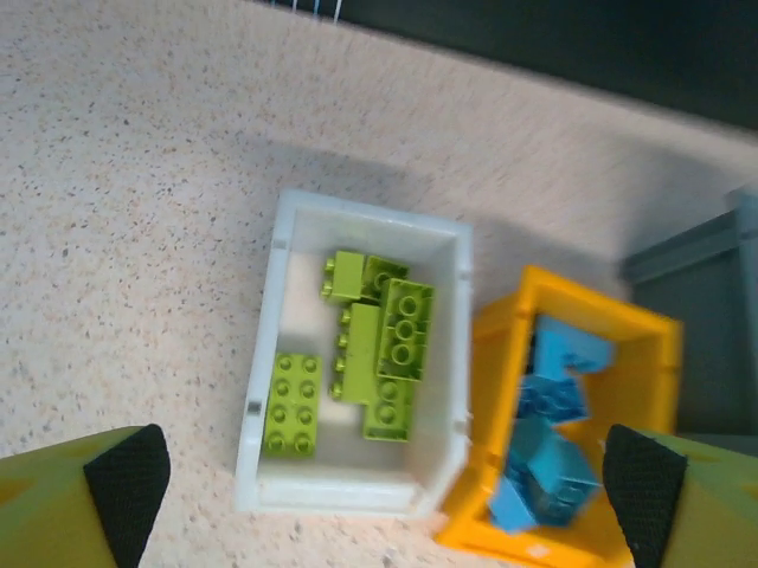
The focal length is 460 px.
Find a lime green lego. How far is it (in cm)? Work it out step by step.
Location: (296, 378)
Endpoints: (288, 456), (296, 354)
Size in pixels = sqrt((296 - 288)^2 + (456 - 354)^2) = 102 px
Physical size: about 6.3 cm
Depth = focal length * physical size / size in pixels = 460 * 6.3 / 102 = 28.4 cm
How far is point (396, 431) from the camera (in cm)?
31.0
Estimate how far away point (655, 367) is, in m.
0.307
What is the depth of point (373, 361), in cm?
29.8
